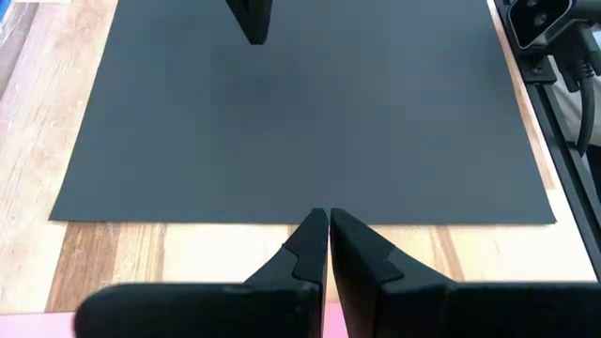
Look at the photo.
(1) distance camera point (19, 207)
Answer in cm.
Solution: 19.5 cm
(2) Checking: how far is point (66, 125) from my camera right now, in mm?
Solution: 218 mm
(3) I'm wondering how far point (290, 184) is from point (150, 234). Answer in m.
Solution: 0.095 m
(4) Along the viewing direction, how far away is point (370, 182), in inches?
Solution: 8.3 in
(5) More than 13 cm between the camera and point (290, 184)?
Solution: yes
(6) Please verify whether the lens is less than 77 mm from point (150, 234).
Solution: no
